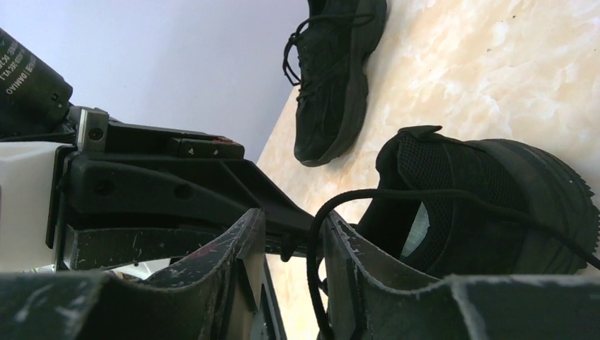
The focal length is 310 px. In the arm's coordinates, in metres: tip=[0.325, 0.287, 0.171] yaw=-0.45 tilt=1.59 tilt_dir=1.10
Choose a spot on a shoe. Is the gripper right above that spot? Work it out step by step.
Shoe: pixel (336, 42)
Spot straight below the gripper: (480, 282)
Gap right in the picture ≈ -0.025 m
Gap up in the picture ≈ 0.317 m
Picture right, in the arm's axes = (cos(yaw), sin(yaw)) = (cos(-0.45), sin(-0.45)) = (0.900, -0.435)
Picture up, in the arm's axes = (-sin(yaw), cos(yaw)) = (0.435, 0.900)
Move = gap right · picture right + gap up · picture up = -0.025 · (0.900, -0.435) + 0.317 · (0.435, 0.900) = (0.115, 0.296) m
New position = tip + move = (0.325, 0.287) + (0.115, 0.296) = (0.440, 0.583) m
Length of the move = √(0.115² + 0.296²) = 0.318 m
Lined up (within 0.02 m)? 0.318 ≥ 0.02, so no
